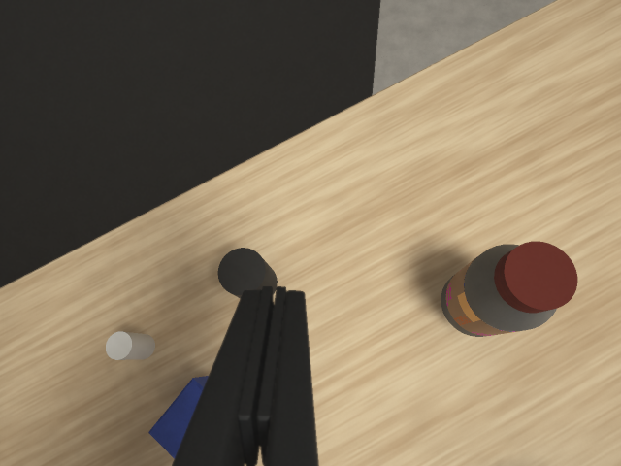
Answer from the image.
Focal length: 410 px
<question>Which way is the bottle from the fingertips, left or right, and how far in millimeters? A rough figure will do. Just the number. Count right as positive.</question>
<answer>91</answer>
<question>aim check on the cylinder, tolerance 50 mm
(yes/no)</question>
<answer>no</answer>
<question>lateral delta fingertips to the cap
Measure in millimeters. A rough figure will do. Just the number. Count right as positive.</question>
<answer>-105</answer>
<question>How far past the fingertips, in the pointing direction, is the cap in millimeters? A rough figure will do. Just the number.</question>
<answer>100</answer>
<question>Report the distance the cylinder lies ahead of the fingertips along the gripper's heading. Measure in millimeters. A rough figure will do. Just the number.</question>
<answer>122</answer>
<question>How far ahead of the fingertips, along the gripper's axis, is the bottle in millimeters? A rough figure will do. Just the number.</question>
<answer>68</answer>
